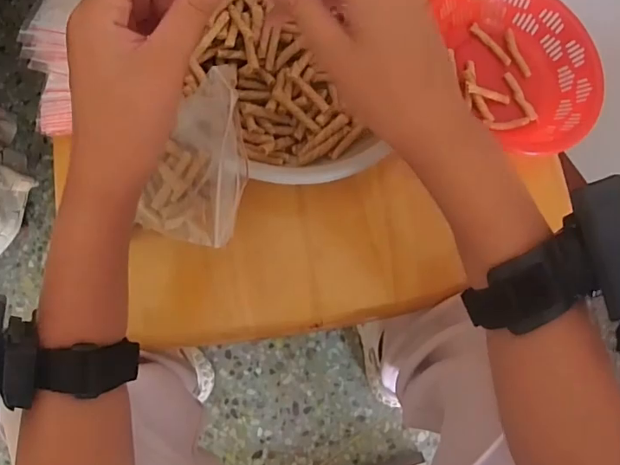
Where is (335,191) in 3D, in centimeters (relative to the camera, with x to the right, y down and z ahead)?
(2.0, -3.1, 41.3)

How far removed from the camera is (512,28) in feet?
1.42

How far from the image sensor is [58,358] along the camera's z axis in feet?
0.75

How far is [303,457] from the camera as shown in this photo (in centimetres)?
79.0

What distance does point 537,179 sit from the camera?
42.2cm

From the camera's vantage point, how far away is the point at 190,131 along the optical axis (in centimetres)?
35.1

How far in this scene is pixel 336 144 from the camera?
39.6cm

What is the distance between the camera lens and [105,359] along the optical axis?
0.25 meters

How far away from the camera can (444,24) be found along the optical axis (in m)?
0.42

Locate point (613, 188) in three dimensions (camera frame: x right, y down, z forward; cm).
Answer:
(15.0, -2.4, 23.3)

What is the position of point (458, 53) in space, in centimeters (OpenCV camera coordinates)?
(12.8, -15.6, 43.0)

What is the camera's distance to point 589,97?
0.39m
